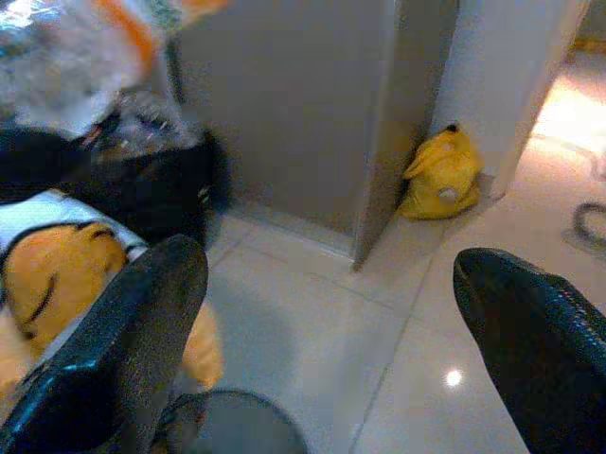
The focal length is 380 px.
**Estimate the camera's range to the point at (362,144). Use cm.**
89.3 cm

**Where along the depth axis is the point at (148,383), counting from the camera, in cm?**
6.7 cm

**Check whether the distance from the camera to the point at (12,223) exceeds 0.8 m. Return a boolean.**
false

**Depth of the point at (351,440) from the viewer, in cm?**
73.7 cm

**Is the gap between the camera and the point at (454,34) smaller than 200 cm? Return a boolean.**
true

